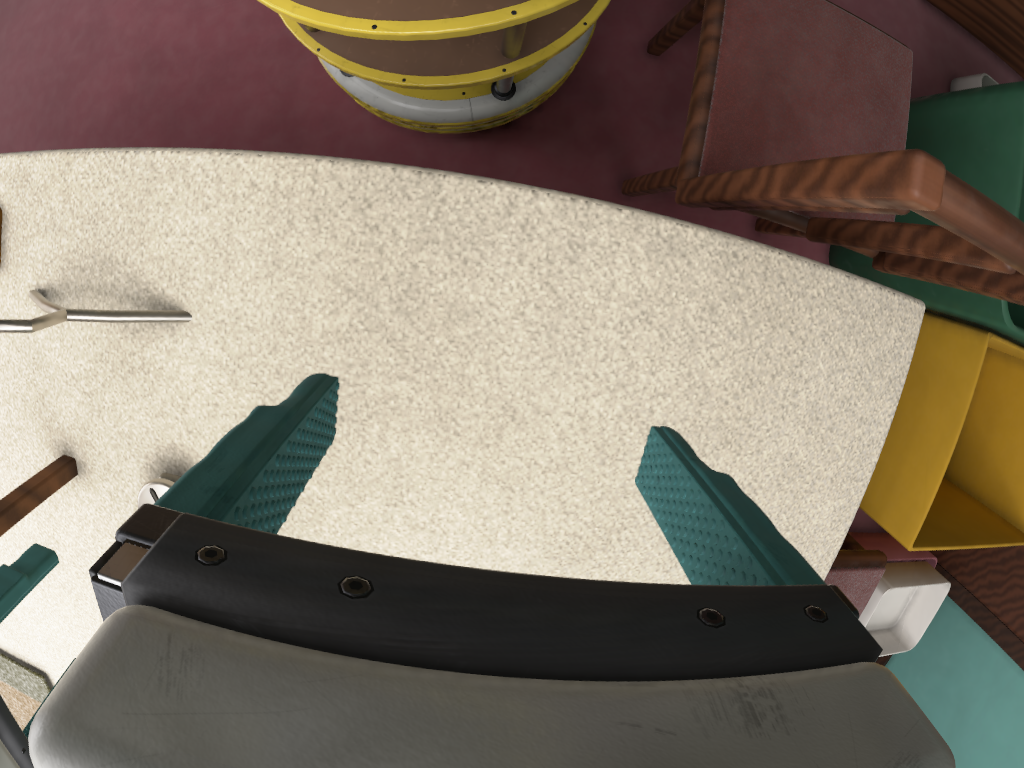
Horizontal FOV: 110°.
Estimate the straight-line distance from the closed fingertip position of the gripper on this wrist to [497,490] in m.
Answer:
0.333

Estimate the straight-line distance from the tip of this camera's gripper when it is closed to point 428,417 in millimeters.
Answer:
304

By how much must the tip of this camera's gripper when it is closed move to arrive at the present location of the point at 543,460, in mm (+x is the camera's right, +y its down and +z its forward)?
(36, 55, 315)

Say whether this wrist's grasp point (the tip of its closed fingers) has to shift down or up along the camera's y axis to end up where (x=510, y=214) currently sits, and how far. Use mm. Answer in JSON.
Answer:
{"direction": "up", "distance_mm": 160}

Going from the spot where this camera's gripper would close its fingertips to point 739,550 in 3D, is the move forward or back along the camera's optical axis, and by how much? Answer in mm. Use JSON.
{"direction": "back", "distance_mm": 70}

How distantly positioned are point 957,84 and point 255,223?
1.890m

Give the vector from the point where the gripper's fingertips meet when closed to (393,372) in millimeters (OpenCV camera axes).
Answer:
(-99, -28, 281)

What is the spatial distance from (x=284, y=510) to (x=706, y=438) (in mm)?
455

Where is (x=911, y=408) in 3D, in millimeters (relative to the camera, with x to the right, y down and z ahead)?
(940, 58, 1004)

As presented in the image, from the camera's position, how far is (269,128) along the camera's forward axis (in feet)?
3.477

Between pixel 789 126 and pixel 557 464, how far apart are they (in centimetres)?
64.5

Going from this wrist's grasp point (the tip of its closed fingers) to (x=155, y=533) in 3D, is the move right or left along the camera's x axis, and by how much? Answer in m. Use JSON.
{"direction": "left", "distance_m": 0.054}

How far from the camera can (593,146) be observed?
1.124 metres

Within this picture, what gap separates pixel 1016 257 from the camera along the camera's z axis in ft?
0.975

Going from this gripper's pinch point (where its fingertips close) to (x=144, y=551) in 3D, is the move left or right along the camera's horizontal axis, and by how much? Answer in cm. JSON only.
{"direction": "left", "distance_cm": 5.4}

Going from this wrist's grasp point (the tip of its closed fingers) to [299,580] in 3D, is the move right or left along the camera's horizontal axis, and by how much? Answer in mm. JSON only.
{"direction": "left", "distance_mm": 21}

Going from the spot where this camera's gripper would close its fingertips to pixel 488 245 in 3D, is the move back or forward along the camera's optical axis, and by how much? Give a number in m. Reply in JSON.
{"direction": "forward", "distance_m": 0.253}

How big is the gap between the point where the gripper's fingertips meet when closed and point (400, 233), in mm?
298

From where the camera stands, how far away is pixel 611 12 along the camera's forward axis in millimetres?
1024

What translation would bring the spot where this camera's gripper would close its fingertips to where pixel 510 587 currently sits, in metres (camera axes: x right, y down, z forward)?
(0.006, 0.011, -0.115)
